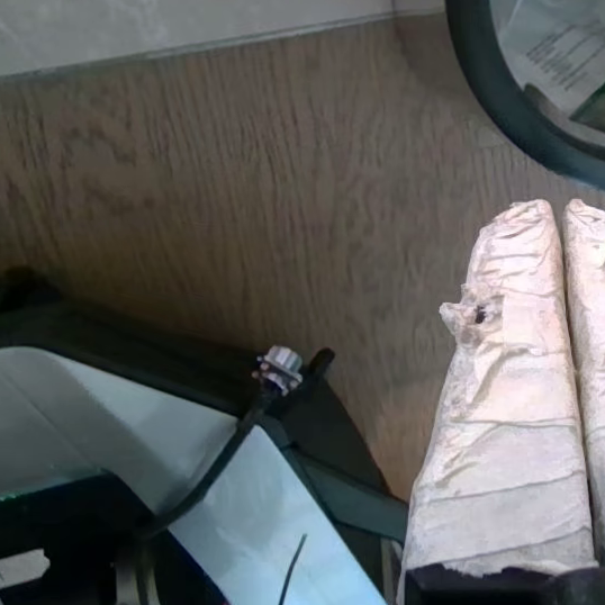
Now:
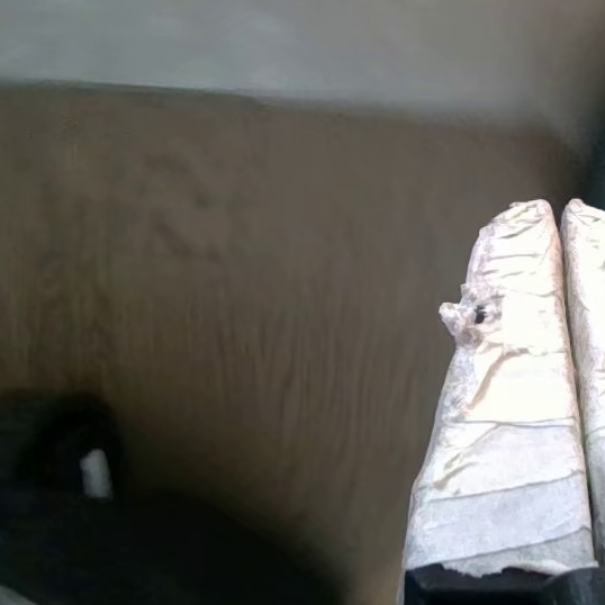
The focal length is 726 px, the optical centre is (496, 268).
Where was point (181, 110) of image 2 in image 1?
[84, 83]
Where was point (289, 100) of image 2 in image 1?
[180, 52]
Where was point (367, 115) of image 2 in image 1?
[252, 49]
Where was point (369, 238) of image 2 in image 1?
[282, 155]
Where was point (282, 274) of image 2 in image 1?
[214, 206]
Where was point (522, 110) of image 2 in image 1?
[381, 16]
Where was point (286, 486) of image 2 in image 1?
hidden
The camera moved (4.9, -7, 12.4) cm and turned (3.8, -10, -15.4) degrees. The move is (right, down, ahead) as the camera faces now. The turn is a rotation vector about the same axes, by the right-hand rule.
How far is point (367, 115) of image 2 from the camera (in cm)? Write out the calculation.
Match in image 1: (252, 49)
Lens distortion: small
Without the rotation = (252, 49) rotated by (-3.8, 10, 15.4) degrees = (444, 70)
Disparity in x = 444 − 367 = 77 px
Pixels from centre = 444 − 496 = -52 px
Depth = (focal length × move right − pixels from centre × move ahead) ÷ disparity = (726 × 4.9 − (-52) × 12.4) ÷ 77 = (3557.4 − (-644.8)) ÷ 77 = 4202.2 ÷ 77 = 54.6 cm
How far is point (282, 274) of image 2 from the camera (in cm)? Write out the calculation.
Match in image 1: (214, 206)
Lens distortion: small
Without the rotation = (214, 206) rotated by (-3.8, 10, 15.4) degrees = (370, 203)
Disparity in x = 370 − 282 = 88 px
Pixels from centre = 370 − 496 = -126 px
Depth = (focal length × move right − pixels from centre × move ahead) ÷ disparity = (726 × 4.9 − (-126) × 12.4) ÷ 88 = (3557.4 − (-1562.4)) ÷ 88 = 5119.8 ÷ 88 = 58.2 cm
